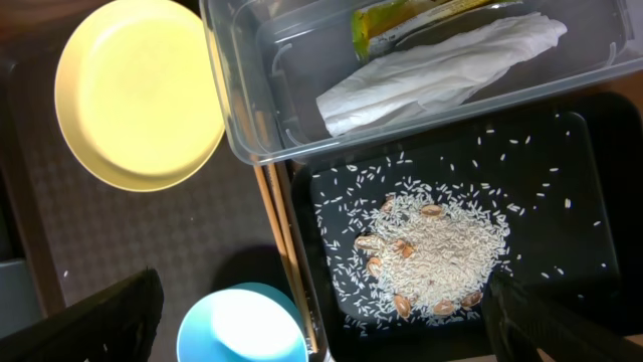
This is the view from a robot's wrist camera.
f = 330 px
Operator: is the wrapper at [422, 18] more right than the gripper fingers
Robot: yes
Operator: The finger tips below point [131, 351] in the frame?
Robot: no
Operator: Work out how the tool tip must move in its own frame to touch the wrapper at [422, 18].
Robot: right: 3.3 in, up: 3.2 in and forward: 8.8 in
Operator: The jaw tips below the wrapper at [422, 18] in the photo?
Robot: yes
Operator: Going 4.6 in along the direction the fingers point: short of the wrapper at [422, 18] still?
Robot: yes
